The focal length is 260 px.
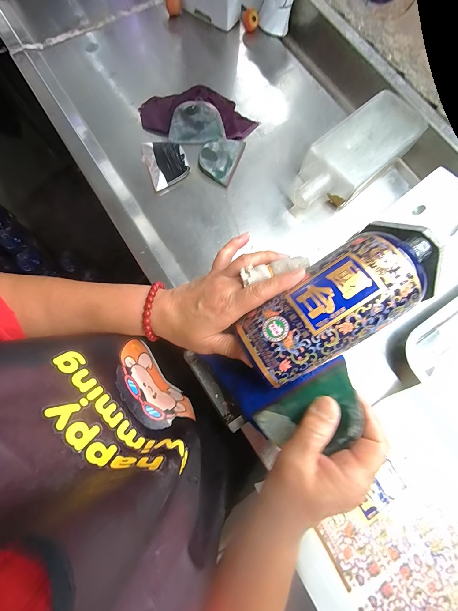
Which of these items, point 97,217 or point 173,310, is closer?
point 173,310

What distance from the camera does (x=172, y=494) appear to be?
0.639 feet

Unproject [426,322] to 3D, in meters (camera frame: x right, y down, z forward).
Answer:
(0.248, 0.021, 0.321)

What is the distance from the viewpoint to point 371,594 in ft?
0.868

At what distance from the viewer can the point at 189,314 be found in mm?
250

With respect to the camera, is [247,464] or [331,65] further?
[331,65]

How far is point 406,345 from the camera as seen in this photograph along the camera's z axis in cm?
31.6

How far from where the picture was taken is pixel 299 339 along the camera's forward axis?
0.214 metres

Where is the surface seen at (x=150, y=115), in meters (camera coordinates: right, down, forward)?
(-0.124, -0.300, 0.406)

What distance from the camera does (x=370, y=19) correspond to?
445mm

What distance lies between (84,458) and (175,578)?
9.9 centimetres

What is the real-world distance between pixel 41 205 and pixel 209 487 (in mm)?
1248

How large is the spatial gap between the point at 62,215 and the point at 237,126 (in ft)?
2.956

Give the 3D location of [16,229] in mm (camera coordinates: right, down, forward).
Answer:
(-708, -252, 855)

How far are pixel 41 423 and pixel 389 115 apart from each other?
541 millimetres

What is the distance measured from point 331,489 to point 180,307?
0.194 meters

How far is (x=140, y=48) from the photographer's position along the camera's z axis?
1.590ft

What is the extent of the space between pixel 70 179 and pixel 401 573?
1396 millimetres

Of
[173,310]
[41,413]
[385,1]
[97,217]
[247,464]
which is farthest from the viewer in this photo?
[97,217]

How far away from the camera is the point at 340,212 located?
395mm

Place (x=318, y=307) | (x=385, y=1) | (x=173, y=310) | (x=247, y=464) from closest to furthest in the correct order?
(x=318, y=307), (x=173, y=310), (x=247, y=464), (x=385, y=1)

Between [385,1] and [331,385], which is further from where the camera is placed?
[385,1]

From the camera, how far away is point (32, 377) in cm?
18.2
